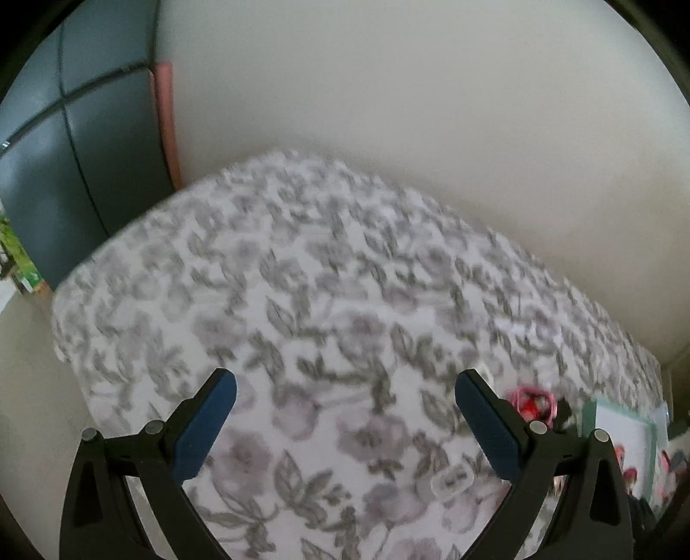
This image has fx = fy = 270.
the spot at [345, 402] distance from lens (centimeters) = 25.5
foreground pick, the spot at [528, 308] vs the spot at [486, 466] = spot at [486, 466]
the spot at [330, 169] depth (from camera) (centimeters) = 57.0
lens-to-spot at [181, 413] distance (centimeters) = 7.1
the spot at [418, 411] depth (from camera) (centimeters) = 25.4
